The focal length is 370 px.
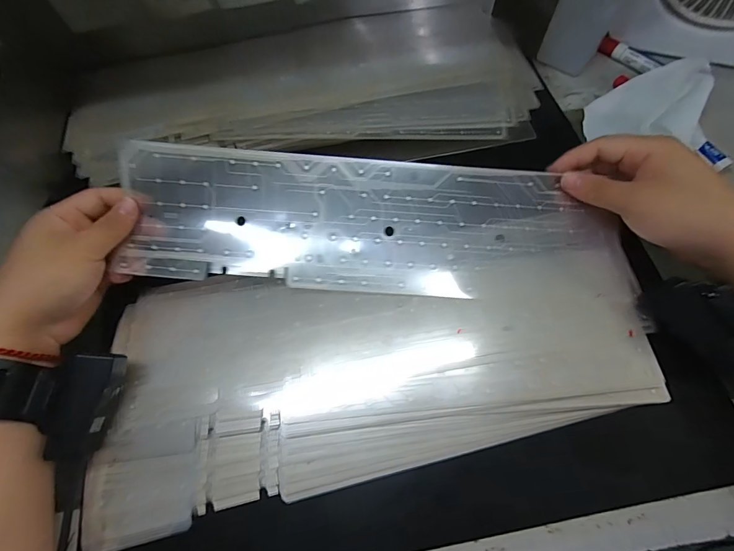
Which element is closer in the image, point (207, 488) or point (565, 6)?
point (207, 488)

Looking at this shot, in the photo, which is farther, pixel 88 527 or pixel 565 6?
pixel 565 6

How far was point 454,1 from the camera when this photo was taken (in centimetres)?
42.7

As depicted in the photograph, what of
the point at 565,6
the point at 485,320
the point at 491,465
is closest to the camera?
the point at 491,465

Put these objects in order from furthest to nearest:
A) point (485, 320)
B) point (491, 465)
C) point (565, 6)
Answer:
point (565, 6) > point (485, 320) > point (491, 465)

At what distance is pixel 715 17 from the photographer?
15.00 inches

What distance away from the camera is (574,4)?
0.38 meters

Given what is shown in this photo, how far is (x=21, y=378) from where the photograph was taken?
0.24 meters

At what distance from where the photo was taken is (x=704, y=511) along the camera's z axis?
0.811 feet

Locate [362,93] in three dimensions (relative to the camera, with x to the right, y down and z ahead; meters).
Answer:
(-0.004, -0.175, 0.358)

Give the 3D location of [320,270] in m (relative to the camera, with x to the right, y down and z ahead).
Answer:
(-0.039, -0.004, 0.307)

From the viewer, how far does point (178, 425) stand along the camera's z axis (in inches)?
10.84

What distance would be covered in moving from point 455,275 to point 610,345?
12.6cm

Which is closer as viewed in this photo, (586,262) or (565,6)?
(586,262)

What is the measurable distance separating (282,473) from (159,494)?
0.292 ft

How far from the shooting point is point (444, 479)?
0.26 m

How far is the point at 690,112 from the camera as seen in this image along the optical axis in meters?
0.34

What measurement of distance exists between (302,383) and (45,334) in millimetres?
186

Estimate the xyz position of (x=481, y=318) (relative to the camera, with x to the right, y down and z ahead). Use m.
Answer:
(0.090, 0.033, 0.292)

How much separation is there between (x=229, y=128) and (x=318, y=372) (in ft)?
0.80

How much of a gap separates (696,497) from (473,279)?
0.678ft

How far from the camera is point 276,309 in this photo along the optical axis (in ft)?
1.01

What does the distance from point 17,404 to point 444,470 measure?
0.29m
